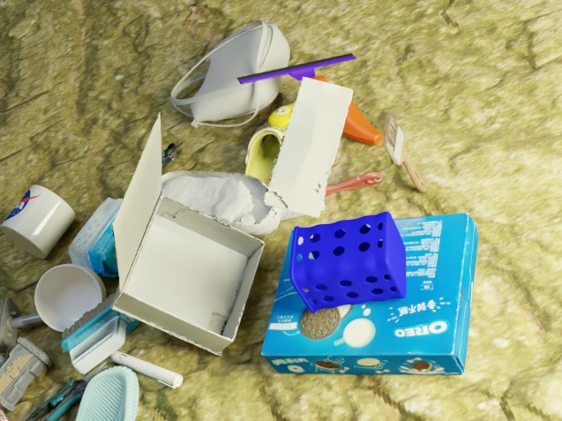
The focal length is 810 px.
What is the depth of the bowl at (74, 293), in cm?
122.2
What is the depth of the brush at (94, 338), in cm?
116.2
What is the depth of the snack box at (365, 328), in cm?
98.6
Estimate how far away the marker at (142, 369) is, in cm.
111.5
